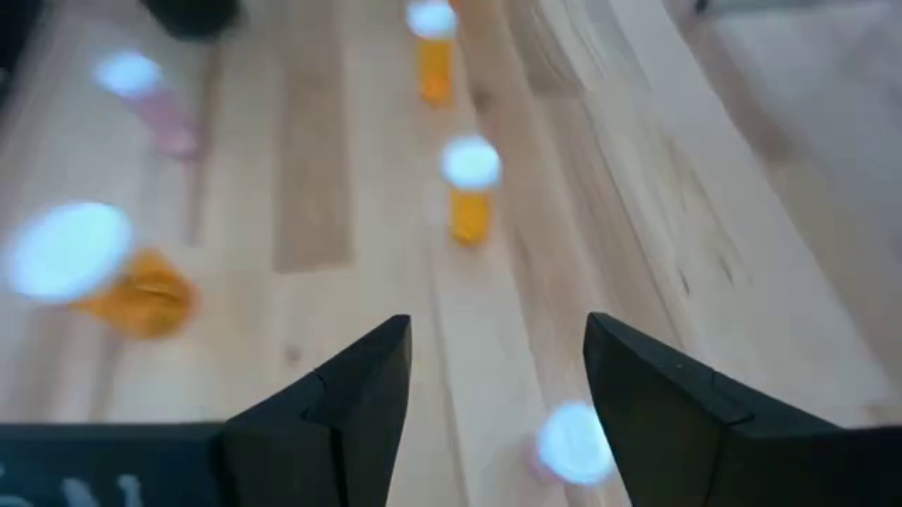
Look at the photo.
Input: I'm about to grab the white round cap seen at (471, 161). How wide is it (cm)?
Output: About 3 centimetres.
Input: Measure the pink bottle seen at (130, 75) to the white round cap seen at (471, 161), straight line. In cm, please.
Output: About 20 centimetres.
